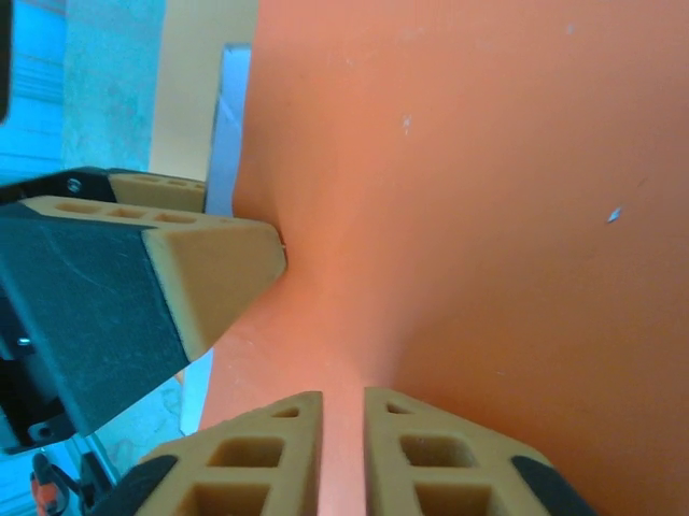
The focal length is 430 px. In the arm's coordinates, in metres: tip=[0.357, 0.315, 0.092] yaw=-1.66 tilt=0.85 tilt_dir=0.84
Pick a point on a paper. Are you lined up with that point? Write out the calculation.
Paper: at (484, 215)
Going straight down, the gripper lands at: (375, 396)
Error right in the picture ≈ 0.027 m
Error up in the picture ≈ 0.042 m
Picture right, in the arm's axes = (cos(yaw), sin(yaw)) = (cos(-1.66), sin(-1.66)) = (-0.089, -0.996)
Picture up, in the arm's axes = (-sin(yaw), cos(yaw)) = (0.996, -0.089)
Move = error right × picture right + error up × picture up = 0.027 × (-0.089, -0.996) + 0.042 × (0.996, -0.089) = (0.039, -0.031) m
New position = tip + move = (0.357, 0.315) + (0.039, -0.031) = (0.396, 0.284) m
Length of the move = √(0.039² + (-0.031)²) = 0.050 m
Lined up (within 0.02 m)? 0.050 ≥ 0.02, so no
